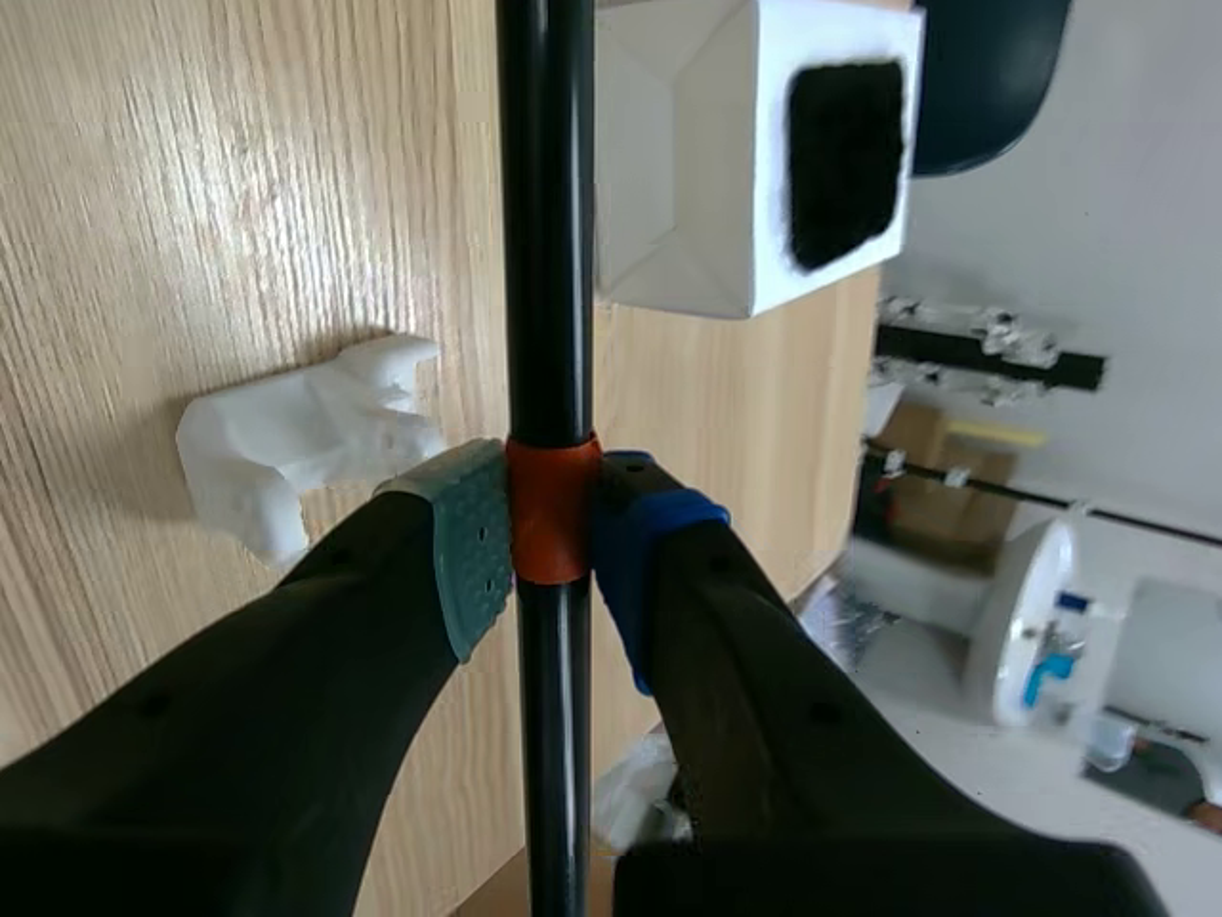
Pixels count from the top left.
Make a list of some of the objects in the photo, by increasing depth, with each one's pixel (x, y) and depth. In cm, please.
1. white plastic part: [249, 453]; 20.4 cm
2. white box: [692, 94]; 27.0 cm
3. black chair: [990, 65]; 54.6 cm
4. white plastic part: [1033, 568]; 188.6 cm
5. clear plastic bag: [831, 612]; 210.0 cm
6. cardboard box: [932, 520]; 227.9 cm

